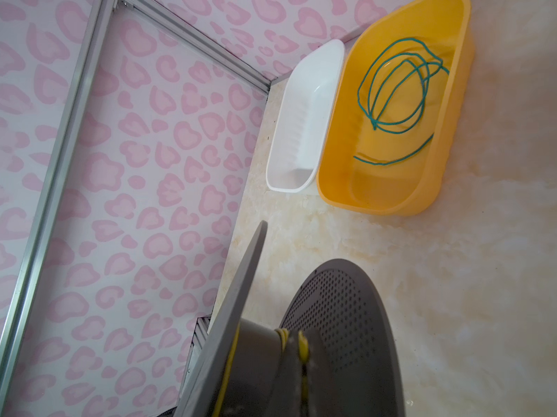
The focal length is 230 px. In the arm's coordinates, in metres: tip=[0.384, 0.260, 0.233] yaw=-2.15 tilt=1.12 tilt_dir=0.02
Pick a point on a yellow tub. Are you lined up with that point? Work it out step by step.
Yellow tub: pixel (398, 188)
Spot straight below the gripper: (470, 320)
Error right in the image ≈ -0.047 m
Error up in the image ≈ 0.150 m
Image right, in the arm's axes = (cos(yaw), sin(yaw)) = (cos(-2.15), sin(-2.15)) = (-0.547, -0.837)
Image up, in the arm's axes = (-sin(yaw), cos(yaw)) = (0.837, -0.547)
Move = error right × image right + error up × image up = -0.047 × (-0.547, -0.837) + 0.150 × (0.837, -0.547) = (0.151, -0.043) m
Goal = tip + move = (0.384, 0.260) + (0.151, -0.043) = (0.535, 0.217) m
Length of the move = √(0.151² + (-0.043)²) = 0.157 m
Lined up (within 0.02 m)? 0.157 ≥ 0.02, so no
